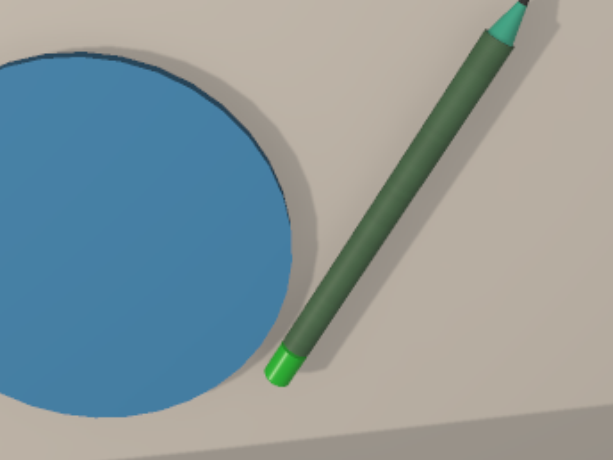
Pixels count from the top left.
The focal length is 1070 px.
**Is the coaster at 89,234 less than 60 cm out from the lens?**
yes

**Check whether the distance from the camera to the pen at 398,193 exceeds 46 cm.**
no

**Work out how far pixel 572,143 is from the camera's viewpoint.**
26.7 cm

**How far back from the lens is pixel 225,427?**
30.3 cm

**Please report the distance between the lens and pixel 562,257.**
28.2 cm

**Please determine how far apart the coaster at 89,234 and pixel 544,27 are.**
12.0 cm

